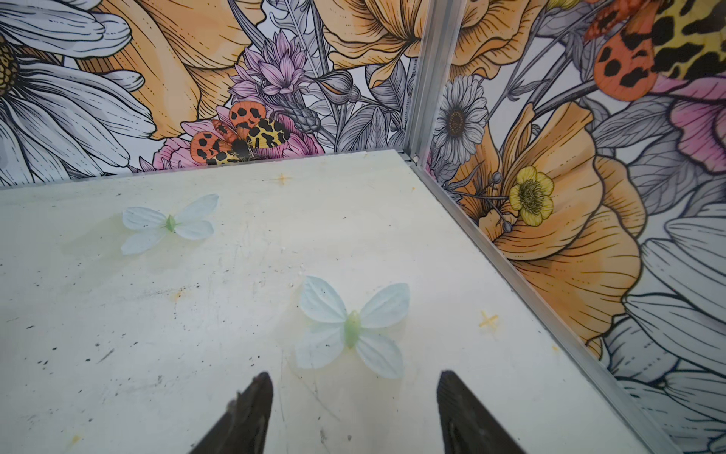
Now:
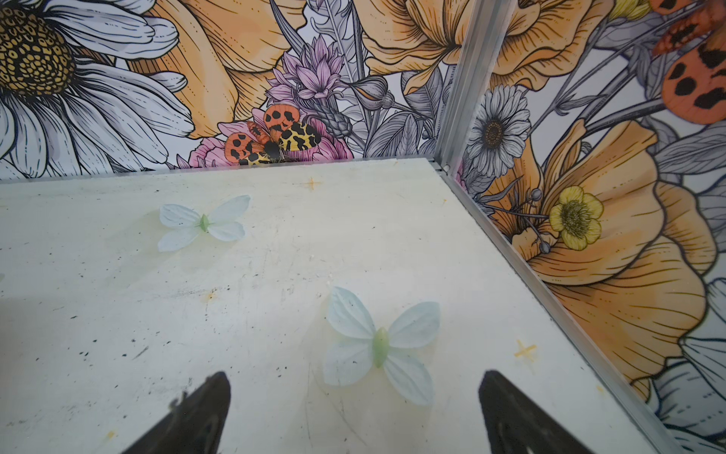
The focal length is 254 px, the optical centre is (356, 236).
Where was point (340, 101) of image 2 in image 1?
[307, 96]
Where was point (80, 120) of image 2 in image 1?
[28, 124]
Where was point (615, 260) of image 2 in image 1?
[566, 231]
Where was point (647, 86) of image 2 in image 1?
[582, 69]
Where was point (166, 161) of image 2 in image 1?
[128, 164]
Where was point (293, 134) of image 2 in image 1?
[261, 131]
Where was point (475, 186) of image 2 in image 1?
[443, 174]
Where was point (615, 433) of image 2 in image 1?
[569, 386]
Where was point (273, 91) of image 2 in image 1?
[237, 88]
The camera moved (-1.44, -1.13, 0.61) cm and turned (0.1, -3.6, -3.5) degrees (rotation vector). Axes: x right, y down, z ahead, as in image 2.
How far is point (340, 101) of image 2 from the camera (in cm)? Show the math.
In image 1: (307, 96)
Lens distortion: small, but non-square pixels can throw off triangulation
Depth by eye ≈ 39.6 cm
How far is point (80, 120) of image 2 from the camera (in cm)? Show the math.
In image 1: (28, 124)
Lens distortion: small
Without the rotation = (28, 124) rotated by (-0.1, 3.6, 3.5) degrees = (74, 115)
Shift in x = 74 - 80 = -6 px, too small to triangulate
Depth by eye ≈ 34.0 cm
